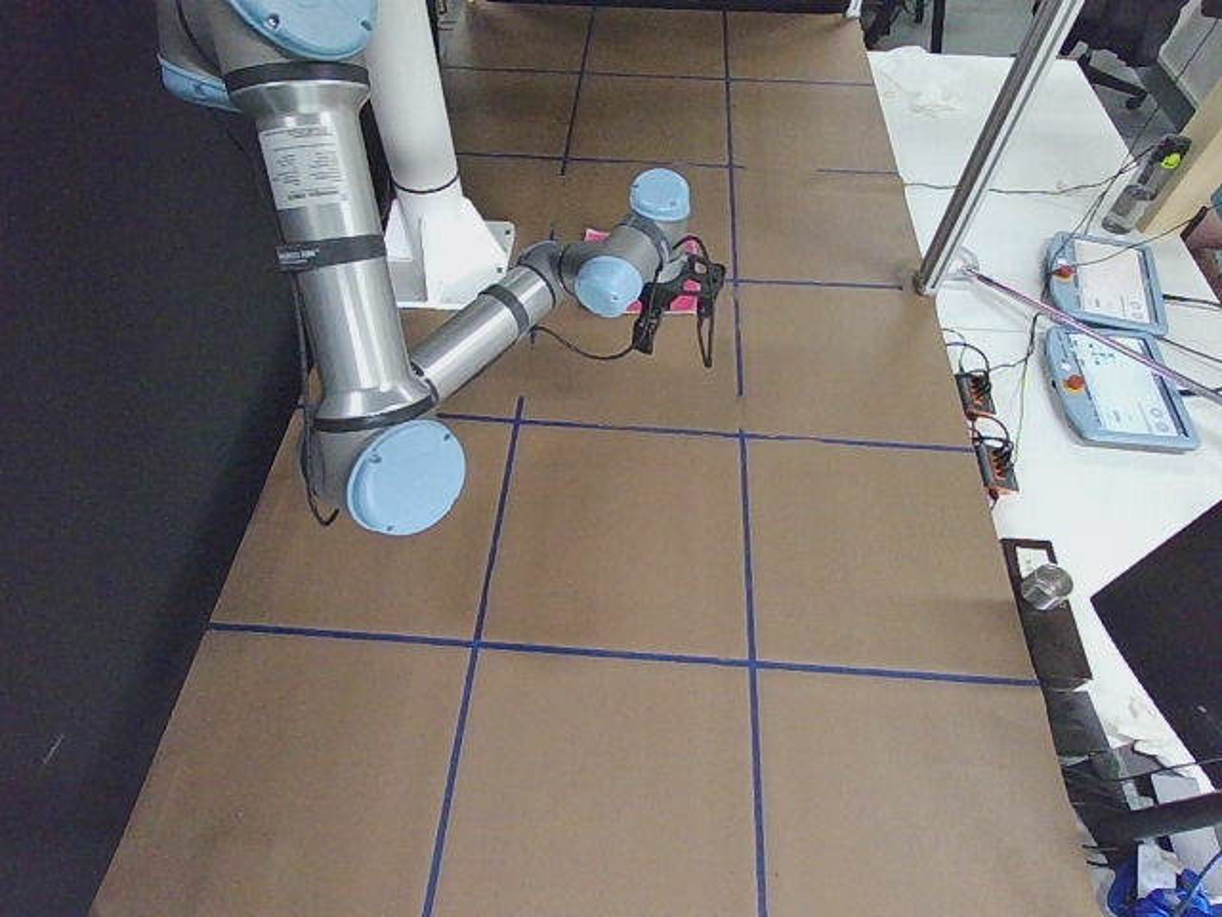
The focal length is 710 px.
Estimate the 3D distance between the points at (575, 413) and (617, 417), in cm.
7.6
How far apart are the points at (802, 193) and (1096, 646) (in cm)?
109.1
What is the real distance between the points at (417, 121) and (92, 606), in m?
0.862
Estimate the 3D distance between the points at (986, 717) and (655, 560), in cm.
50.2
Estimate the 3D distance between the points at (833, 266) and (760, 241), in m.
0.165
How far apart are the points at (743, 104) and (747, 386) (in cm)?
98.1
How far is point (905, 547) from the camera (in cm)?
111.5
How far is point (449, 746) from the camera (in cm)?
94.5
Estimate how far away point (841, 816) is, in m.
0.896
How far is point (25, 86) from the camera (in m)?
0.718
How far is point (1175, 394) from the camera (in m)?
1.390
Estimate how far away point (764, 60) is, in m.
1.989
